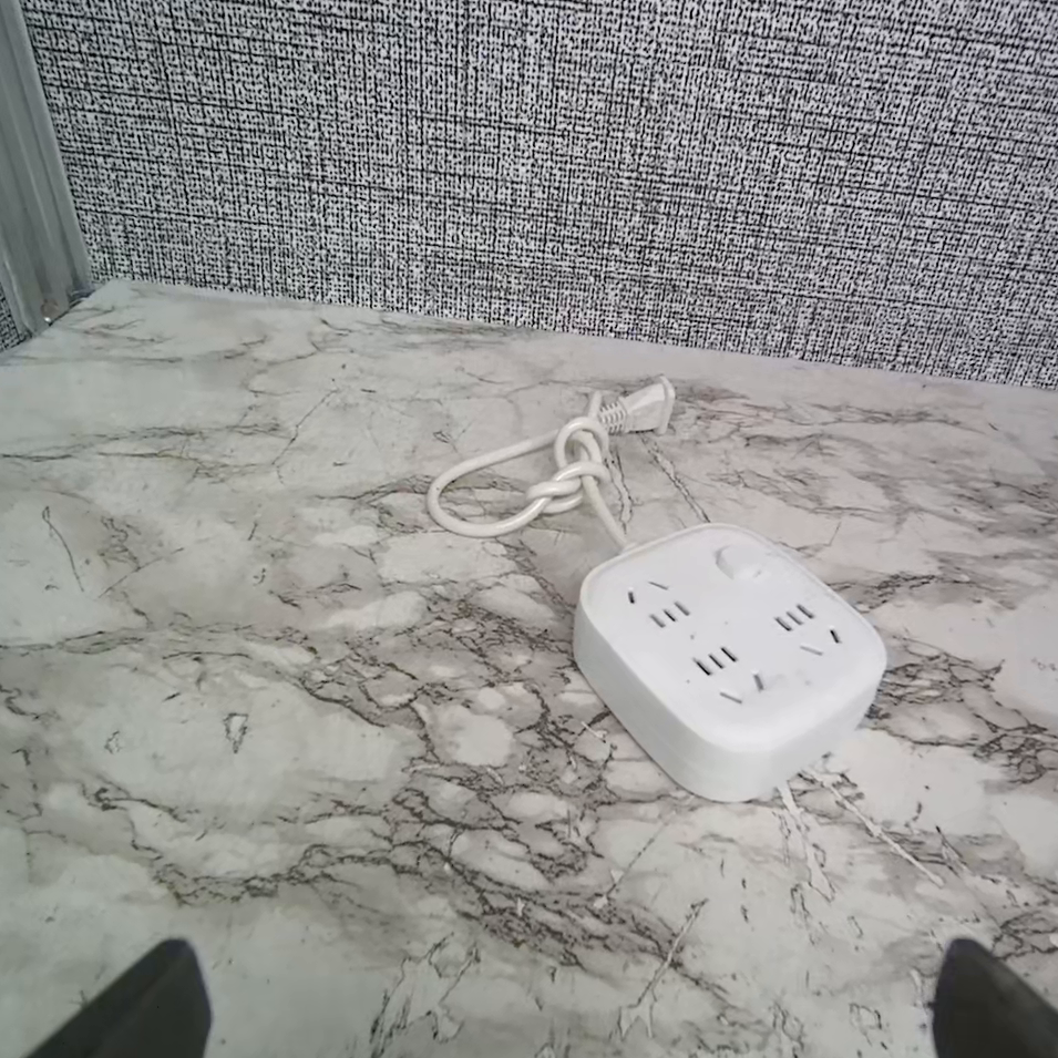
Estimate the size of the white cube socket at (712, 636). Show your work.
Actual span ≈ 10.0 cm
Opposite edges: (635, 548), (819, 759)
Span in pixels = √((819 - 635)² + (759 - 548)²) = 280 px
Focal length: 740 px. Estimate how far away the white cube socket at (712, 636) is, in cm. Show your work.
Distance from the camera = focal length × actual span / span in pixels = 740 × 10.0 / 280 = 26.4 cm
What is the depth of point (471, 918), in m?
0.22
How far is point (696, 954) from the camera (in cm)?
21.8
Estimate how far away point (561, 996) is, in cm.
20.6
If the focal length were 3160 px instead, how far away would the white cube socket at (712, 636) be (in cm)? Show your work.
Distance from the camera = focal length × actual span / span in pixels = 3160 × 10.0 / 280 = 112.9 cm
